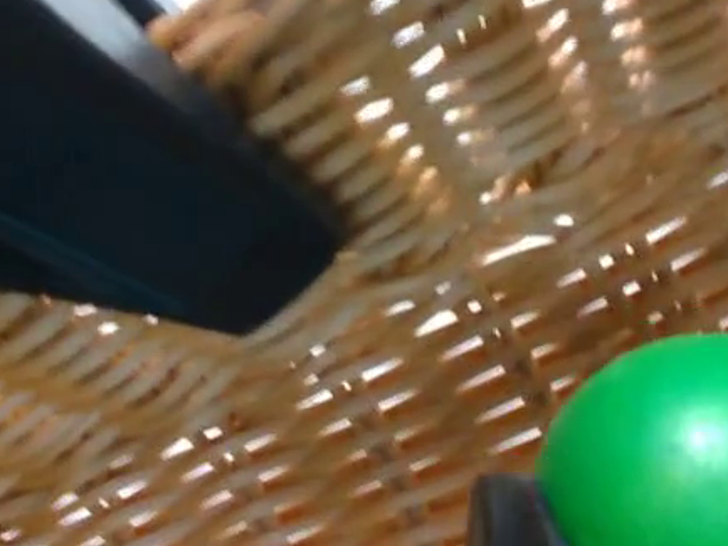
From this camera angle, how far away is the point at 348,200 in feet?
0.44

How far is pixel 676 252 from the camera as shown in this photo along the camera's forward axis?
0.16 m

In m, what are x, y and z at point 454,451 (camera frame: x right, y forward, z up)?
(0.016, 0.177, -0.031)

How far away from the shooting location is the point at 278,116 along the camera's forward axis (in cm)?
12.2

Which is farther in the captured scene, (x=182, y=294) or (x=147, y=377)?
(x=147, y=377)

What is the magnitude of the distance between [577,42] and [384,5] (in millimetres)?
30

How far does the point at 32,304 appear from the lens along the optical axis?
14.8cm

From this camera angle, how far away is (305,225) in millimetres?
126

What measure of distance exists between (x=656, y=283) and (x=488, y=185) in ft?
0.13

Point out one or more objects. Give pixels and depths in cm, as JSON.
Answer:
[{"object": "ball", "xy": [712, 486], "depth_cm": 9.6}]

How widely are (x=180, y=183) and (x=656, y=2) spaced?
0.06 metres

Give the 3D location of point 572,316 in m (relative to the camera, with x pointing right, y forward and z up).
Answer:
(0.034, 0.168, -0.007)

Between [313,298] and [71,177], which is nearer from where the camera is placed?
[71,177]

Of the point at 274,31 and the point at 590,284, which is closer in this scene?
the point at 274,31

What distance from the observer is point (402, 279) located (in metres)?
0.16

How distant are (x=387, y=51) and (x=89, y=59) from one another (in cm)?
3.6

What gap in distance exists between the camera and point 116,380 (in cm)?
16.3

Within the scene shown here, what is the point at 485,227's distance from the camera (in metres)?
0.15
